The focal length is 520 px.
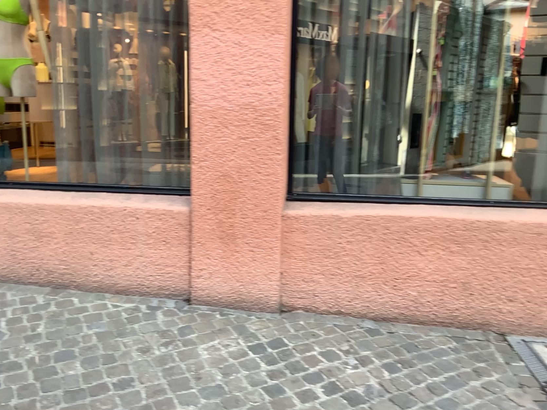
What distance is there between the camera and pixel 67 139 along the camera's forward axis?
334 centimetres

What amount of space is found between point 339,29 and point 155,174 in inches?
57.1

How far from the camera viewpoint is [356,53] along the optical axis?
3089mm

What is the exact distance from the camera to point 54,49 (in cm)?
327

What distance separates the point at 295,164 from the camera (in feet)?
10.7

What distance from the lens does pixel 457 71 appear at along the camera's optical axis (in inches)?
130

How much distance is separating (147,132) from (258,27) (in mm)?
1081

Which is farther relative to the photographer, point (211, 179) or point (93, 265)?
point (93, 265)

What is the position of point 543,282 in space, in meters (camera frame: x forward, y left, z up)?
(2.82, -1.46, -0.42)

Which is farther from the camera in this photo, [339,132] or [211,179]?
[339,132]

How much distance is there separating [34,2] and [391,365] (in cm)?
299

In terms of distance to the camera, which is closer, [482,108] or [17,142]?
[482,108]

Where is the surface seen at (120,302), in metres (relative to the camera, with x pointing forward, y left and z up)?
(2.90, 0.84, -0.54)

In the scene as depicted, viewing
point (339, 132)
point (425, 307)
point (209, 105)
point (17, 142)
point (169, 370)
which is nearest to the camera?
point (169, 370)

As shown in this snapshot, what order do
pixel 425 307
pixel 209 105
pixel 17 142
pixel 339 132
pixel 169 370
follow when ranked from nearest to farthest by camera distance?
pixel 169 370 < pixel 209 105 < pixel 425 307 < pixel 339 132 < pixel 17 142

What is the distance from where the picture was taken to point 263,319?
9.28 feet

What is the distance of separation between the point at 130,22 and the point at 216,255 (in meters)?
1.52

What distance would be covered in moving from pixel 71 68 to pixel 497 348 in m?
2.94

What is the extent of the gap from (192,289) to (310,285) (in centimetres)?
67

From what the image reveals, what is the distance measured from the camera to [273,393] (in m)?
2.21

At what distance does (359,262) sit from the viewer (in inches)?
113

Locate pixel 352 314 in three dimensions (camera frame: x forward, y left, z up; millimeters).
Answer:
(2926, -439, -611)

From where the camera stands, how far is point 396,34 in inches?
121
